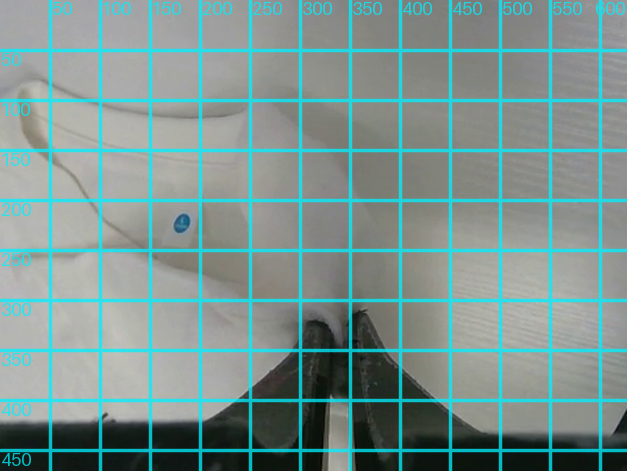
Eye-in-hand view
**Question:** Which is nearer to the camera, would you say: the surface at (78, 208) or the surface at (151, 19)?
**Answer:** Between the surface at (78, 208) and the surface at (151, 19), the one closer to the camera is the surface at (151, 19).

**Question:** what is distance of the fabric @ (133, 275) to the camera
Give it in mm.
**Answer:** Measured from the camera, the fabric @ (133, 275) is 259 mm away.

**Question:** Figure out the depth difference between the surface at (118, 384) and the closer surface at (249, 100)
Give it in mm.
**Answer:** The camera's distance to the surface at (118, 384) is greater than its distance to the surface at (249, 100) by 99 mm.

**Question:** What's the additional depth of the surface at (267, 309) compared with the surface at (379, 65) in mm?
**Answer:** With the surface at (379, 65) set to zero depth, the surface at (267, 309) sits at 42 mm.

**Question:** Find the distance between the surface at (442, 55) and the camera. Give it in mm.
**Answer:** The photo places the surface at (442, 55) at a depth of 167 mm.

